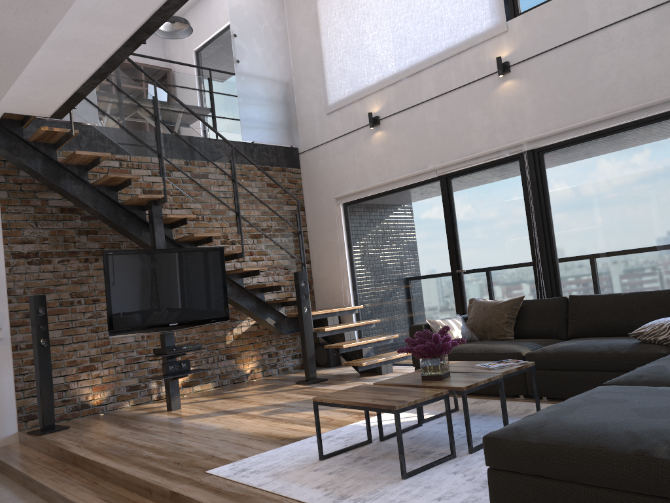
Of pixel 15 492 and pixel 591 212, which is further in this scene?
pixel 591 212

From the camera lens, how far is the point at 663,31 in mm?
4529

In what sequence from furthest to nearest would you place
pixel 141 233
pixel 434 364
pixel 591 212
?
pixel 141 233 → pixel 591 212 → pixel 434 364

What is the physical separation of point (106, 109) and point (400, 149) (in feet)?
10.2

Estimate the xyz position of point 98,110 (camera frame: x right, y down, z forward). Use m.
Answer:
(-2.10, -1.33, 5.14)

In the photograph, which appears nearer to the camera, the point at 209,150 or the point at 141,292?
the point at 141,292

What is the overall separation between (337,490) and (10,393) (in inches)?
155

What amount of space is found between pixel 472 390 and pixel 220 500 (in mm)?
1403

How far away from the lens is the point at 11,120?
5055 millimetres

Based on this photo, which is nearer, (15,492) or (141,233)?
(15,492)

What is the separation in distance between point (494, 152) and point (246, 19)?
152 inches

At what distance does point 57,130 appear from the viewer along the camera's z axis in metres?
4.95

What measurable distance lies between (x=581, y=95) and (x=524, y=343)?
2.23m

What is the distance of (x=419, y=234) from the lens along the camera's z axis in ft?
21.4

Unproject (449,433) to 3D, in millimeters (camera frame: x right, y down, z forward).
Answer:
(598, 902, 3021)

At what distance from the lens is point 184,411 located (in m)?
5.34

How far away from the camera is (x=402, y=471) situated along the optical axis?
277cm

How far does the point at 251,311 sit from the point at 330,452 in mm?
3334

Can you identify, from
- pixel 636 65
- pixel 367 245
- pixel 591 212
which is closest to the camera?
pixel 636 65

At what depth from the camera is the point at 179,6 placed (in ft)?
11.0

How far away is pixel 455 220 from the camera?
6155 mm

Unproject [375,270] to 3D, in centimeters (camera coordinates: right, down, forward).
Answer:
(49, 12, 704)

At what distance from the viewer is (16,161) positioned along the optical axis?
16.7 feet
